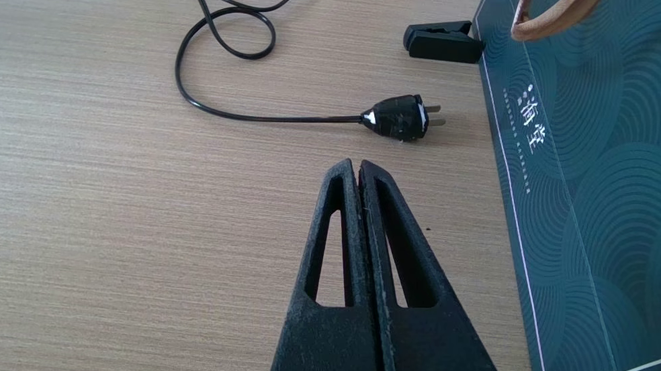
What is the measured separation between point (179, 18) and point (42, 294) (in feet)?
0.66

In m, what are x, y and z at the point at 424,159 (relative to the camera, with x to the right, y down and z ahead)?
(0.053, -0.015, 0.249)

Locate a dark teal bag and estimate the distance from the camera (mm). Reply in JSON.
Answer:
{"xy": [627, 181], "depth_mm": 158}

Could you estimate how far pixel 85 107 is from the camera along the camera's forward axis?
257mm

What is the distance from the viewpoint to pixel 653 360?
13.9 cm

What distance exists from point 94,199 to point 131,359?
0.09 m

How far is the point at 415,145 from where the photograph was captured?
25.3cm

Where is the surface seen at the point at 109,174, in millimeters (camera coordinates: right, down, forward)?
(-121, -6, 235)

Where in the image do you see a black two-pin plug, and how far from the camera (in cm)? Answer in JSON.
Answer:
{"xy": [399, 119], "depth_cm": 24.4}

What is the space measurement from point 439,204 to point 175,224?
0.14 meters

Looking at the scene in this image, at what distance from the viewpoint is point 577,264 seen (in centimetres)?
17.9

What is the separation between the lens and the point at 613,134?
16.8 centimetres

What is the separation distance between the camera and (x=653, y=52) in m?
0.15

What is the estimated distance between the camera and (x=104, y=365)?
0.19m

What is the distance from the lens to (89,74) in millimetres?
271

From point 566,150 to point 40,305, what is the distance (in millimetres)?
251

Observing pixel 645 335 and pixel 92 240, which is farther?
pixel 92 240

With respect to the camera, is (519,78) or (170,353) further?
(519,78)

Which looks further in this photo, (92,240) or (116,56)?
(116,56)
